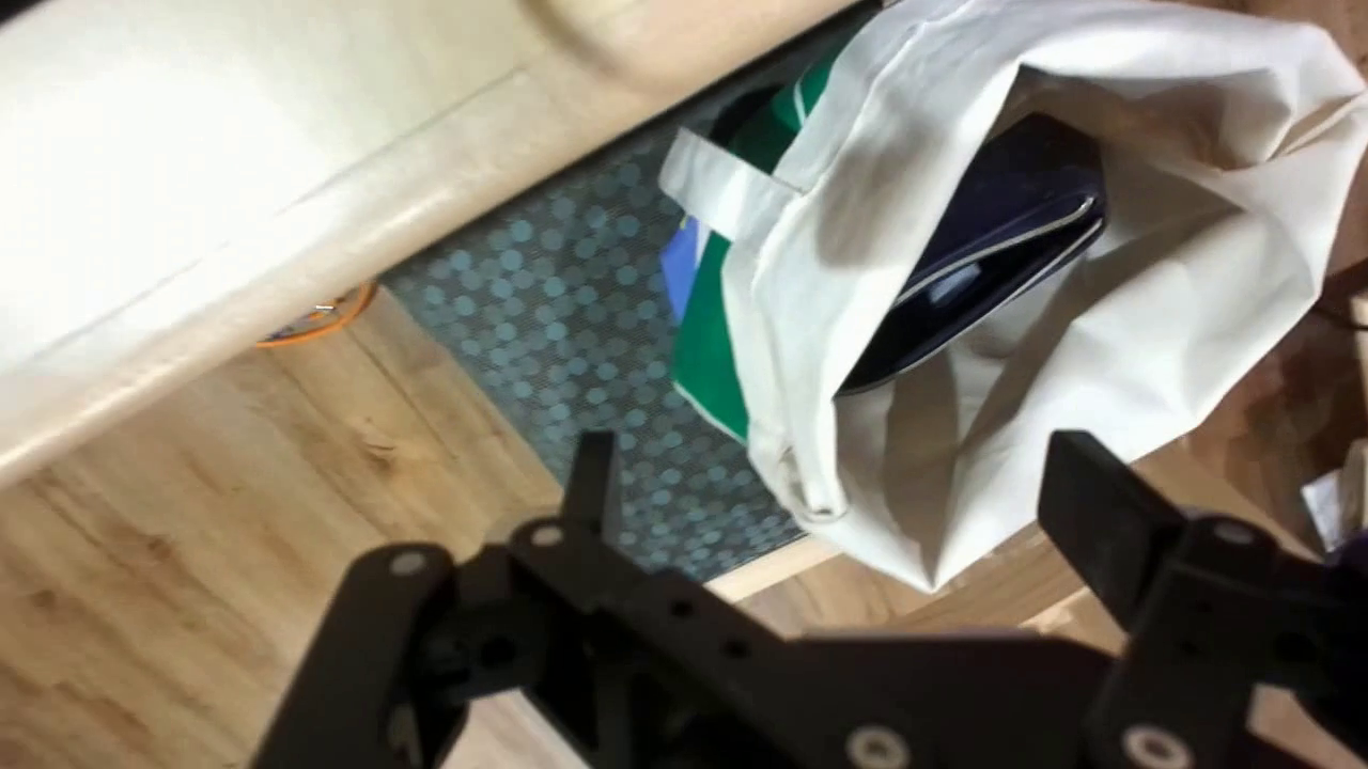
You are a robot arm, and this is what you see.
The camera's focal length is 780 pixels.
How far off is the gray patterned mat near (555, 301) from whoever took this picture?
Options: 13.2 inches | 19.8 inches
19.8 inches
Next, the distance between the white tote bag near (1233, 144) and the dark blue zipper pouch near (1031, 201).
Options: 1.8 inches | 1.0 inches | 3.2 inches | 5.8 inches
3.2 inches
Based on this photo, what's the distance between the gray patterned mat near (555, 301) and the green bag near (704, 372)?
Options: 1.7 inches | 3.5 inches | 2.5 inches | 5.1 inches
5.1 inches
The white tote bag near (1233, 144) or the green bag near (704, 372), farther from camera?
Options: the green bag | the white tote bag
the green bag
